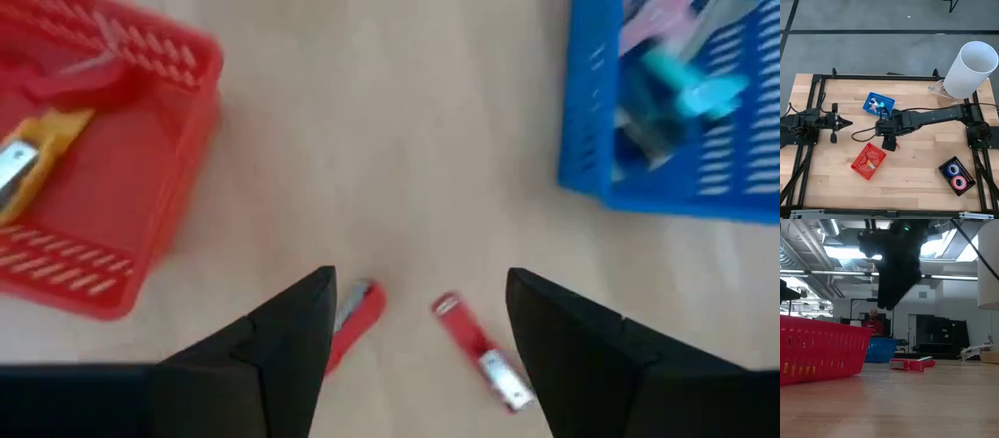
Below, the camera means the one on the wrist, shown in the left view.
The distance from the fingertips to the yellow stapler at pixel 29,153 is 188 mm.
